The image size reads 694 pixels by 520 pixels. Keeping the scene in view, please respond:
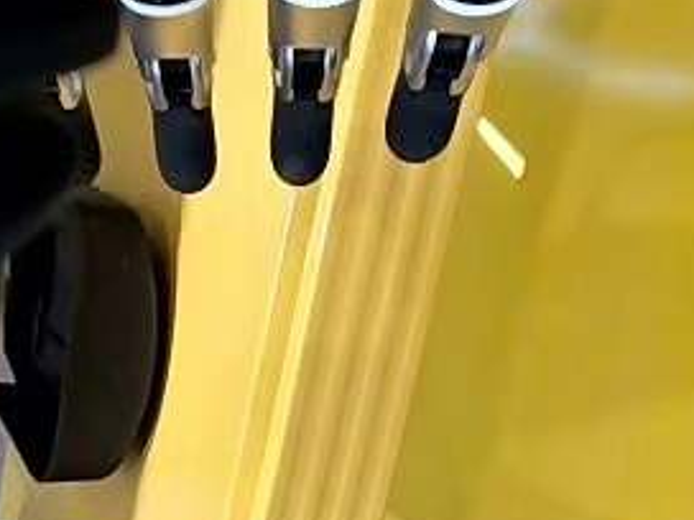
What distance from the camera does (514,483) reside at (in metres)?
0.65

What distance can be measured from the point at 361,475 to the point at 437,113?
0.438 feet

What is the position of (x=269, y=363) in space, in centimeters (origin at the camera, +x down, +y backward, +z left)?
(3.2, -24.3, 2.4)

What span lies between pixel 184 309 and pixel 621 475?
0.38m

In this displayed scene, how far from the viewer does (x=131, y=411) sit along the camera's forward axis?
0.32 metres

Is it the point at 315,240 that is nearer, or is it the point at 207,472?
the point at 315,240

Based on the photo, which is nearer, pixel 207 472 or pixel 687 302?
pixel 207 472

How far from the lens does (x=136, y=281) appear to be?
1.040 feet

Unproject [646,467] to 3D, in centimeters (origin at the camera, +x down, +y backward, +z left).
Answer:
(13.8, -55.8, -19.4)

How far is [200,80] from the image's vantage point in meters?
0.14

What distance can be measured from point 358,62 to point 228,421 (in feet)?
0.39

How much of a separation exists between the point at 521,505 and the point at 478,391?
102mm

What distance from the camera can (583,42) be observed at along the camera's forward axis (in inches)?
26.10

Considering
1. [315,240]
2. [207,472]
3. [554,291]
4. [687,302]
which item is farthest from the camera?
[554,291]

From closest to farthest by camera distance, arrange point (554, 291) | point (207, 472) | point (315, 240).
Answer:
point (315, 240), point (207, 472), point (554, 291)

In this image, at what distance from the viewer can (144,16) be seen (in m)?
0.13

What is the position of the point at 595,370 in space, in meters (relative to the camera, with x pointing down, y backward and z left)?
(0.080, -0.603, -0.174)

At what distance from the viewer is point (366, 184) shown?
23.3 cm

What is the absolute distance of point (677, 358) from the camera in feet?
1.81

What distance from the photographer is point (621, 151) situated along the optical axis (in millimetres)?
617

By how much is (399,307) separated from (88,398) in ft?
0.47
